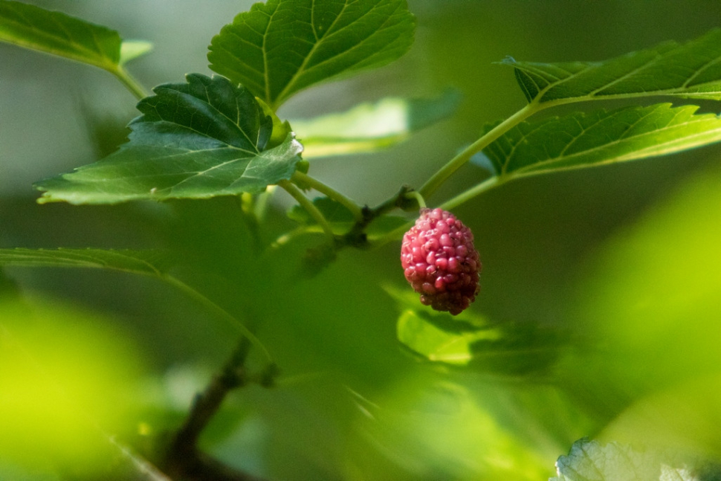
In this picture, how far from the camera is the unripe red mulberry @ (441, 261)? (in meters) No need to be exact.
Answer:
0.16m, roughly.
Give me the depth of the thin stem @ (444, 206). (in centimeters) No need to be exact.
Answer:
Roughly 20cm.
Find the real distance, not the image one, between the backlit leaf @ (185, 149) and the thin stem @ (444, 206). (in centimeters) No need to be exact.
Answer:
approx 6cm
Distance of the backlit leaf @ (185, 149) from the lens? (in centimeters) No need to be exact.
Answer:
Around 16cm.
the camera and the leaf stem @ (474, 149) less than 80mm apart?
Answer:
No.
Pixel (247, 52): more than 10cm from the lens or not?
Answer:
Yes.
